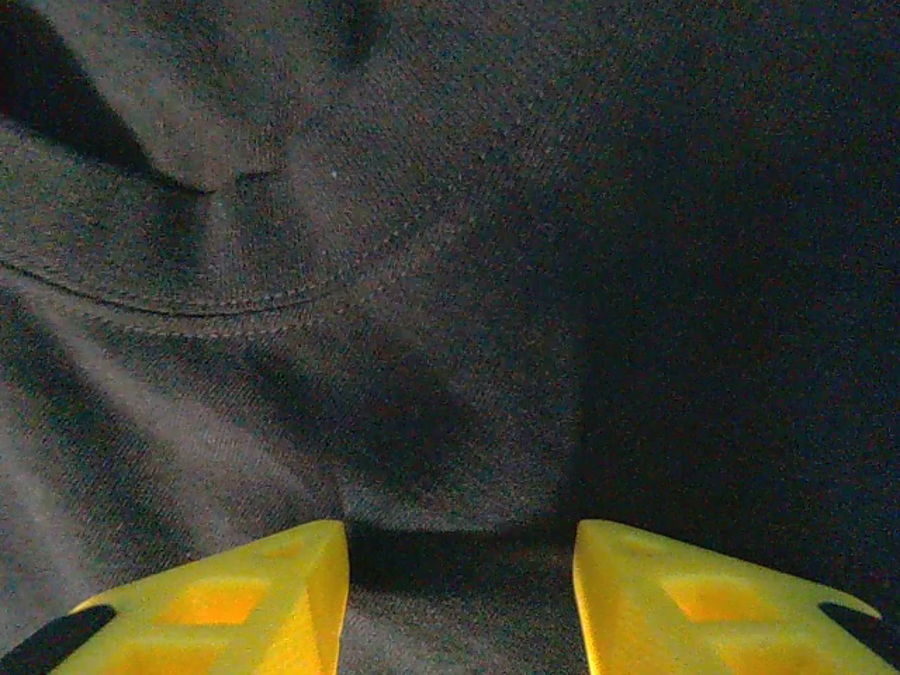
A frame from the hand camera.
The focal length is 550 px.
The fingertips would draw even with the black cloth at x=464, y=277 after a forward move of 2 centimetres.
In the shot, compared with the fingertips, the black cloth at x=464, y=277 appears higher.
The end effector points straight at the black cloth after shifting 0 centimetres to the right and 4 centimetres up.
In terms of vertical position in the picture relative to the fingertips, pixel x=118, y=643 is further down.
